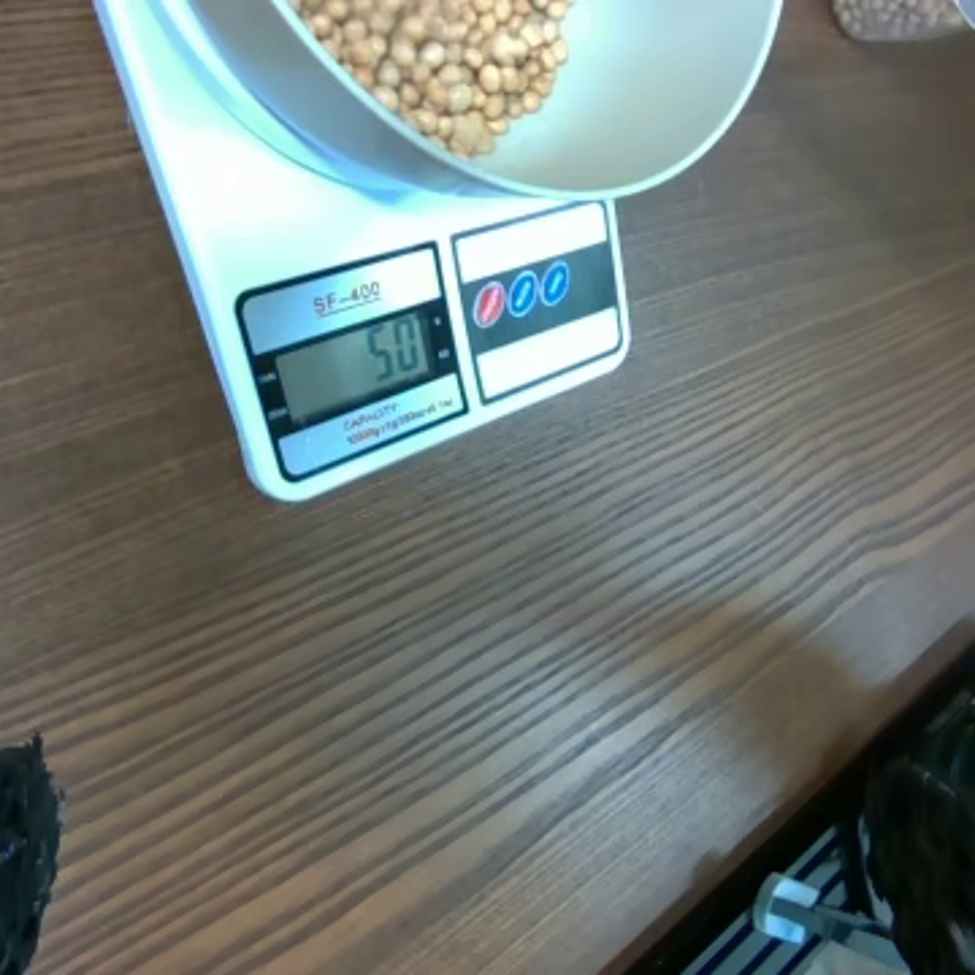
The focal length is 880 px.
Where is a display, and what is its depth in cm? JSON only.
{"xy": [358, 364], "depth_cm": 25.9}
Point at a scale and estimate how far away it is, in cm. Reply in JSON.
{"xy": [413, 310], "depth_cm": 26.6}
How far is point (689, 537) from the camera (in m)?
0.375
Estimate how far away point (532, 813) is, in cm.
33.6
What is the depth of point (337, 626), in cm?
28.2
